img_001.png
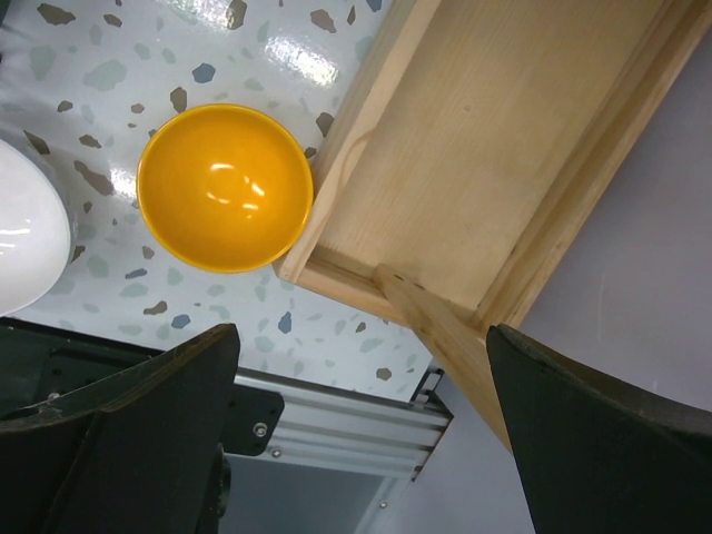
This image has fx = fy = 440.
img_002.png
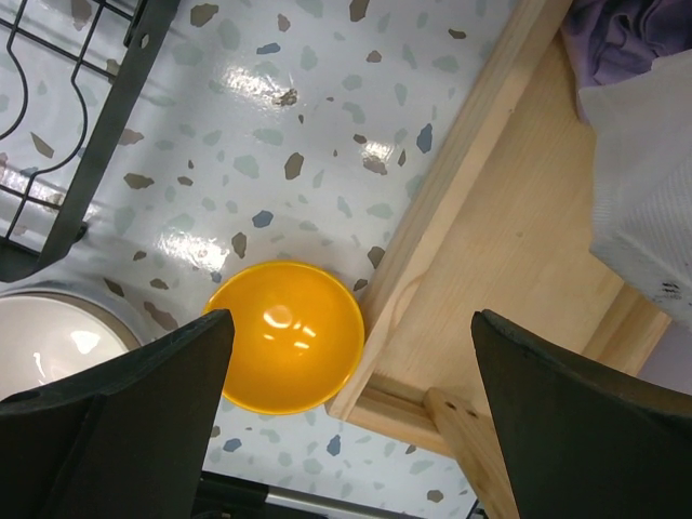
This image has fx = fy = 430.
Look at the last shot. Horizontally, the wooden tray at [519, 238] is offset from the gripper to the right.
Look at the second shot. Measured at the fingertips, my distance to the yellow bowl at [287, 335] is 7.1 inches.
